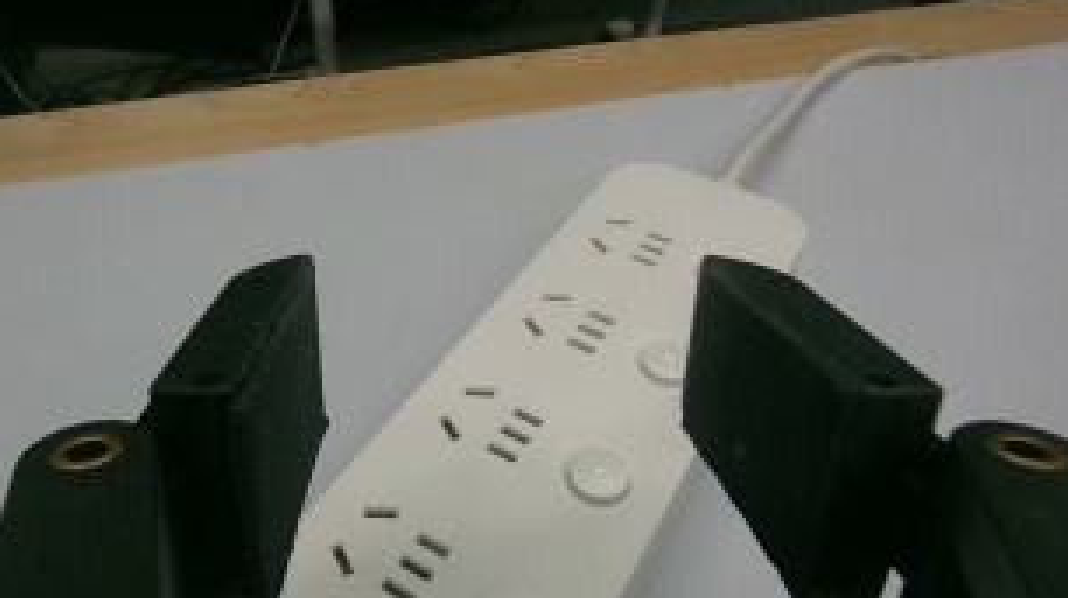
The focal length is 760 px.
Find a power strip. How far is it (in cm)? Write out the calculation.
Position in the image: (481, 533)
Edges: (396, 413), (653, 542)
Span in the image = sqrt((653 - 396)**2 + (542 - 413)**2) = 288 px
True span ~ 6.8 cm
Depth = focal length * true span / span in the image = 760 * 6.8 / 288 = 17.9 cm
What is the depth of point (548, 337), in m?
0.211
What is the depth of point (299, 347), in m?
0.096
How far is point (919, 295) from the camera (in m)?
0.268
